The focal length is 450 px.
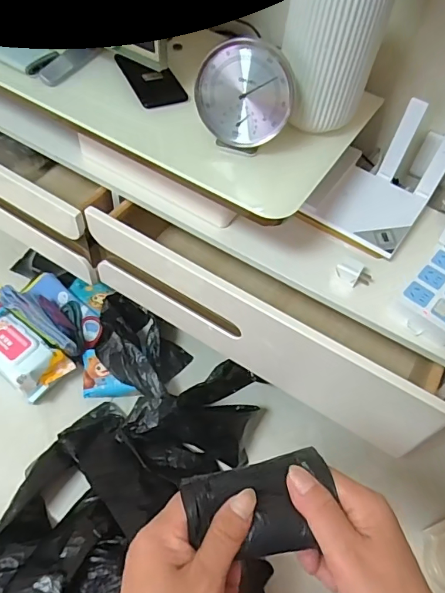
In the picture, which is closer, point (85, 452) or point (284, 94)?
point (284, 94)

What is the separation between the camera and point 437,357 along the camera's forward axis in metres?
0.61

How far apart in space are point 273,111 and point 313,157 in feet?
0.38

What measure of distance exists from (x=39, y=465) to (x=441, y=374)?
0.62m

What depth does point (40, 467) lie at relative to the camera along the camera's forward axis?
0.72 m

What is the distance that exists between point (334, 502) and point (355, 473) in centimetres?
59.3

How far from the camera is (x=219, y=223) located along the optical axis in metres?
0.70

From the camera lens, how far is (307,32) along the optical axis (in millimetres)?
536

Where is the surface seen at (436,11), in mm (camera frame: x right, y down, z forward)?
(303, -404, 642)

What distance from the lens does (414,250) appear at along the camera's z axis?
70.9 cm

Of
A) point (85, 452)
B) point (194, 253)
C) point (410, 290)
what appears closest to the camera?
point (410, 290)

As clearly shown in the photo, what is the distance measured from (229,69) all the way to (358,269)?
0.32m

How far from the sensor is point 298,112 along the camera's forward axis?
603mm

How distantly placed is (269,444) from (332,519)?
1.938ft

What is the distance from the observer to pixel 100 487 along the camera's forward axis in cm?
70.1

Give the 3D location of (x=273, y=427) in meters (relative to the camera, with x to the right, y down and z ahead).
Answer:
(0.097, 0.246, 0.851)

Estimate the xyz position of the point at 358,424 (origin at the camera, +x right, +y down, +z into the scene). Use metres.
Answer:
(0.205, 0.192, 0.680)

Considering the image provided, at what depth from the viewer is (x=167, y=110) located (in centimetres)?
68.3

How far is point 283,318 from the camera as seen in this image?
634 millimetres

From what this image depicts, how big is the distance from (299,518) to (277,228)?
49.4cm

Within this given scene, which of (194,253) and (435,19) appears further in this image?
(194,253)

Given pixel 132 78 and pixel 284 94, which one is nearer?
pixel 284 94

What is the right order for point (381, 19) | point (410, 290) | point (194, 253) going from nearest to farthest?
point (381, 19)
point (410, 290)
point (194, 253)
